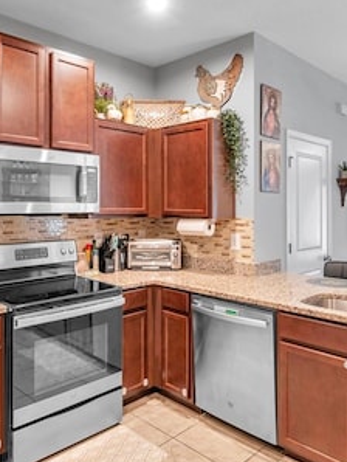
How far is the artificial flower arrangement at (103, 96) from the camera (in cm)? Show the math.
Endpoints: (104, 81), (104, 114)
Physical size ≈ 27.3 cm
Size in the image = 114 - 81 = 33 px
Focal length ≈ 400 px
Depth = focal length × physical size / size in the image = 400 × 27.3 / 33 = 330.9 cm
